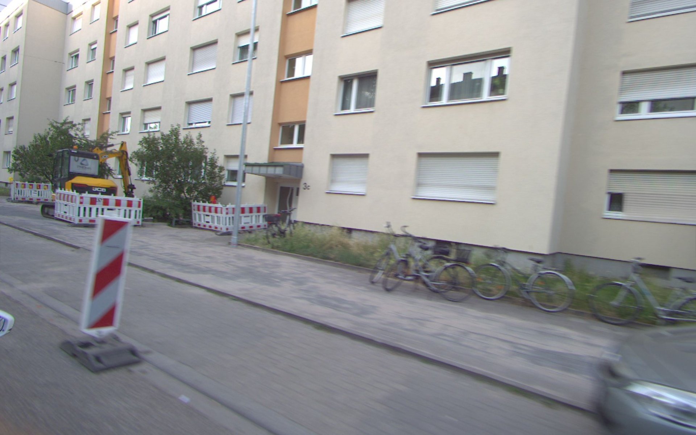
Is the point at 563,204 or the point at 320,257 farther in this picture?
the point at 563,204

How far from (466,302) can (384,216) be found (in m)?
5.52

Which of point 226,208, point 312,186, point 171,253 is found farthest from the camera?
point 226,208

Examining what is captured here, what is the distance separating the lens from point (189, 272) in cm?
699

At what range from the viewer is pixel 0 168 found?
31093 mm

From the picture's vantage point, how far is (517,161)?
31.4 feet

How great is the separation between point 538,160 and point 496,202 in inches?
56.5

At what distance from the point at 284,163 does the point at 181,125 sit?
7868 mm

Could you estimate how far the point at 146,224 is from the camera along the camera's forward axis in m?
14.2

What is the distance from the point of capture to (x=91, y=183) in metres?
13.3

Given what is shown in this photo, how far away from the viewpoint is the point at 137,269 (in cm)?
700

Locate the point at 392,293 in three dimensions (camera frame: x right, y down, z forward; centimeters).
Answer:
(83, 122, 689)

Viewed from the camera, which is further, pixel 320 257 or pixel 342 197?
pixel 342 197

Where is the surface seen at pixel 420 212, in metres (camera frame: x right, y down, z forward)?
(2.20, -0.43, 11.11)

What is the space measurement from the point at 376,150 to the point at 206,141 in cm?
995

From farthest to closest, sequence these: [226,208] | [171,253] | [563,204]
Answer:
[226,208] > [563,204] > [171,253]

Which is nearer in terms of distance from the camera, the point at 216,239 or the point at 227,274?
the point at 227,274

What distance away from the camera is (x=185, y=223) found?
14999 mm

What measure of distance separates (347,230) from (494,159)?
5.46 m

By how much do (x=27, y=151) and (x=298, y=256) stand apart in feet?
105

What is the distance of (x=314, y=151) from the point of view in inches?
538

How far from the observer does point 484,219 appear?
10.00 meters

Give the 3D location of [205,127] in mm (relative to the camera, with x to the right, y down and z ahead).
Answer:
(-7136, -4777, 17761)
